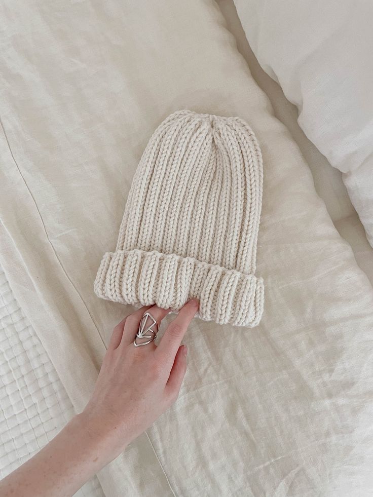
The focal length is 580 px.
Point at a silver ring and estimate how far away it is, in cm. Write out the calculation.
Pixel: (146, 330)
Opposite edges: (140, 346), (152, 315)
Size in the image = √((152 - 140)² + (346 - 315)²) = 33 px
Actual size ≈ 3.8 cm
Depth = focal length × actual size / size in the image = 580 × 3.8 / 33 = 66.8 cm
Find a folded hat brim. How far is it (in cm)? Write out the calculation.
Pixel: (181, 285)
Opposite edges: (99, 270), (263, 302)
Size in the image = √((263 - 99)² + (302 - 270)²) = 167 px
Actual size ≈ 19.8 cm
Depth = focal length × actual size / size in the image = 580 × 19.8 / 167 = 68.8 cm
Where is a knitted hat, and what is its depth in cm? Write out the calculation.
Pixel: (192, 223)
Opposite edges: (177, 309), (210, 116)
Size in the image = √((210 - 177)² + (309 - 116)²) = 196 px
Actual size ≈ 24.4 cm
Depth = focal length × actual size / size in the image = 580 × 24.4 / 196 = 72.2 cm
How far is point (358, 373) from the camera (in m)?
0.671
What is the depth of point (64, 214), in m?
0.754
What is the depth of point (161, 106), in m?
0.770
